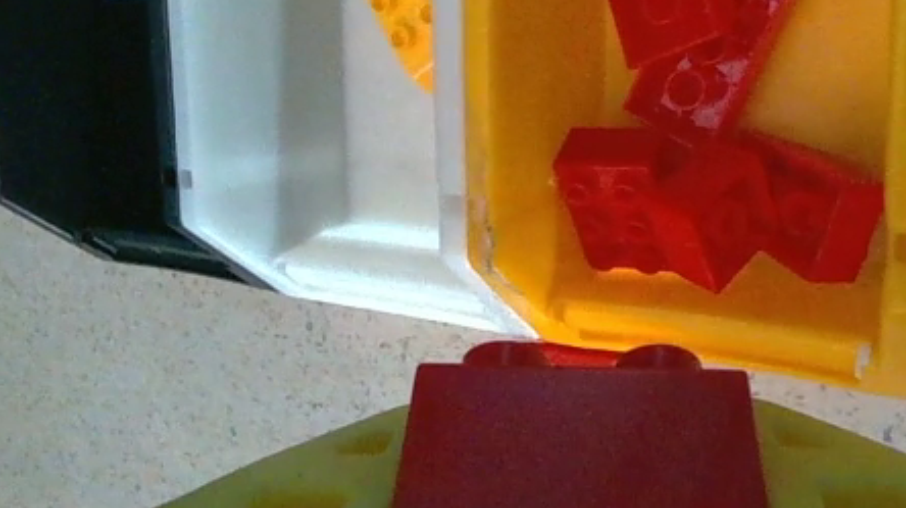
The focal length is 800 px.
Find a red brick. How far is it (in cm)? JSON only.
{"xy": [578, 480], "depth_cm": 6.8}
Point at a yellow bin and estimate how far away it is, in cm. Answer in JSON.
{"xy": [904, 62], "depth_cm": 17.7}
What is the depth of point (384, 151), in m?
0.34
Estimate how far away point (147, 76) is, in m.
0.37
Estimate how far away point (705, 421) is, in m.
0.07
